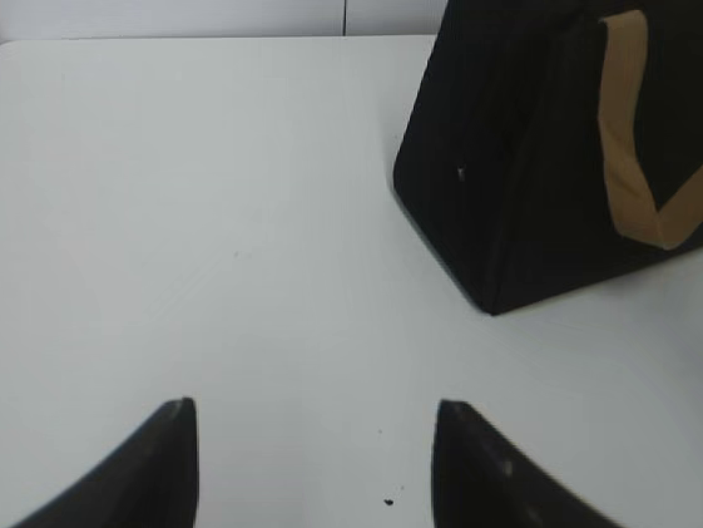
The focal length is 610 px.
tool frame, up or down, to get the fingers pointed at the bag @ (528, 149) Up.
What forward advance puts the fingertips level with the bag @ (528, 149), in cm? About 20.4 cm.
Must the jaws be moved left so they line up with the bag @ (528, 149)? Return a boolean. False
